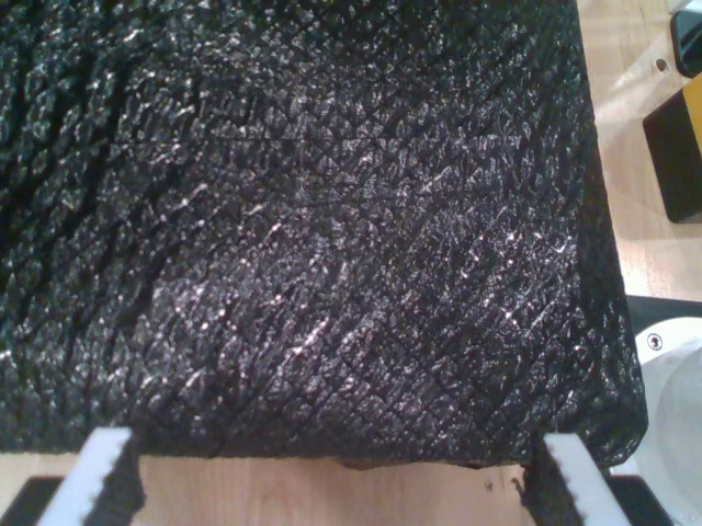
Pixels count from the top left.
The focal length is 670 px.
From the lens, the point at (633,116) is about 39 centimeters away.
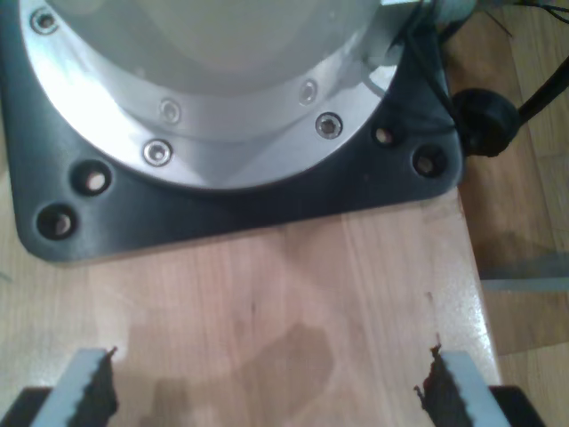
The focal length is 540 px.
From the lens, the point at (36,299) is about 17 centimeters away.
